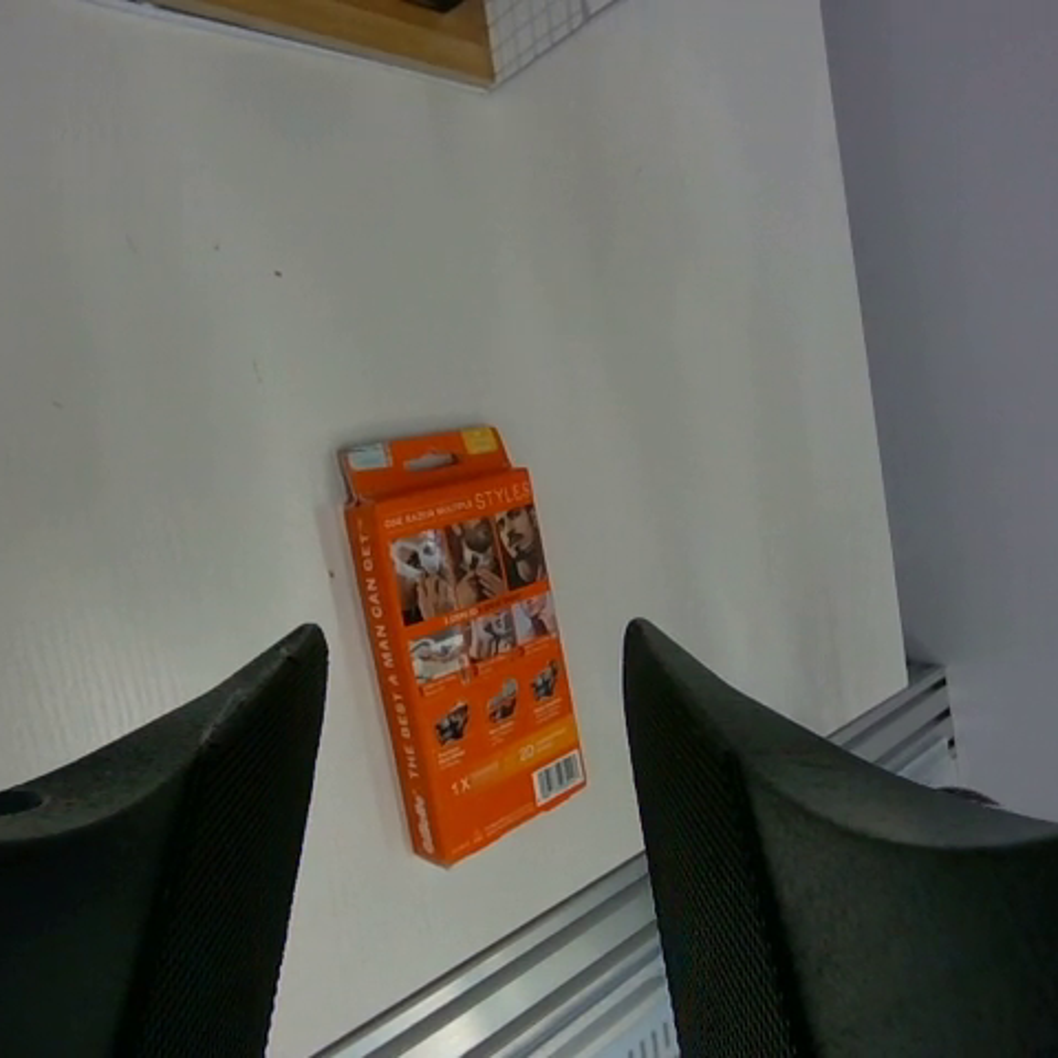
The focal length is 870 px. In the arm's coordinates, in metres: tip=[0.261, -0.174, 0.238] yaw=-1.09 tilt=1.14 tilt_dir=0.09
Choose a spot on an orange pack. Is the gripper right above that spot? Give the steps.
Orange pack: pixel (441, 512)
Spot straight below the gripper: (85, 638)
Offset right in the picture: about 0.150 m
Offset up in the picture: about 0.059 m
Picture right, in the arm's axes = (cos(yaw), sin(yaw)) = (cos(-1.09), sin(-1.09)) = (0.462, -0.887)
Picture up, in the arm's axes = (-sin(yaw), cos(yaw)) = (0.887, 0.462)
Move = offset right * picture right + offset up * picture up = 0.150 * (0.462, -0.887) + 0.059 * (0.887, 0.462) = (0.122, -0.106) m
Goal = tip + move = (0.261, -0.174) + (0.122, -0.106) = (0.383, -0.280) m
Distance to move = sqrt(0.122^2 + (-0.106)^2) = 0.162 m
Lined up (within 0.02 m)? 0.162 >= 0.02, so no
